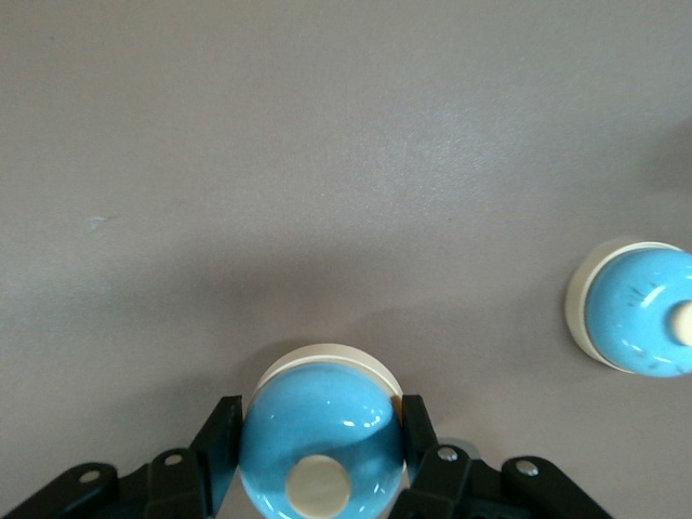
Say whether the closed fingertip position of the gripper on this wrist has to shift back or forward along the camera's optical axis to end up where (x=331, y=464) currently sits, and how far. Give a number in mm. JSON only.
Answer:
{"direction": "back", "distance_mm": 41}

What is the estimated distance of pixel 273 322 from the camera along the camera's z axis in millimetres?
201

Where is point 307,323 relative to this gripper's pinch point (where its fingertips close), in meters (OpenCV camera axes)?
(-0.009, -0.030, 0.038)

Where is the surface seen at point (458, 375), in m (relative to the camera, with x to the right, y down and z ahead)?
(0.055, 0.057, 0.207)

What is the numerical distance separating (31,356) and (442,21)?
251mm

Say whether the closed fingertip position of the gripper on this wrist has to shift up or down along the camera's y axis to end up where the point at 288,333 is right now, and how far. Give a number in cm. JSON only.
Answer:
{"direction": "up", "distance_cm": 2.5}

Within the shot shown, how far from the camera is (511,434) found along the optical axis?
210 mm

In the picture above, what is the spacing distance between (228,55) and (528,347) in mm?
200

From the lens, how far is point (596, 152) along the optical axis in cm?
19.9

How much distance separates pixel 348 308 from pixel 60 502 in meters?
0.130

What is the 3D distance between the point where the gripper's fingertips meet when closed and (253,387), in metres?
0.053

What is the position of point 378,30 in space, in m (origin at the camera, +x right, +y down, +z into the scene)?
(0.014, -0.106, 0.191)

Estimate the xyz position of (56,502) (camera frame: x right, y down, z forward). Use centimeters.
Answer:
(-6.7, 5.5, 9.5)

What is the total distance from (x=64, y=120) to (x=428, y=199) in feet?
0.567

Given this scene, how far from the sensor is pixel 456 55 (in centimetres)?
19.3

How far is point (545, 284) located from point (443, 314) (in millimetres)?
52

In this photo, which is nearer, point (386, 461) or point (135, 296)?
point (386, 461)

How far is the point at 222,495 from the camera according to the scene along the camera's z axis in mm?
129

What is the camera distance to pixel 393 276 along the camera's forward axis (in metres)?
0.201

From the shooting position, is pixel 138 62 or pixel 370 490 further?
pixel 138 62

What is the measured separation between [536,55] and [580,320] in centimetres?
12.6

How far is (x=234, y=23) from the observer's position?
0.189 m

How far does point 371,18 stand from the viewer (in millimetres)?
191

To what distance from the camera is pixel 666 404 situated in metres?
0.212

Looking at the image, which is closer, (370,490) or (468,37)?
(370,490)
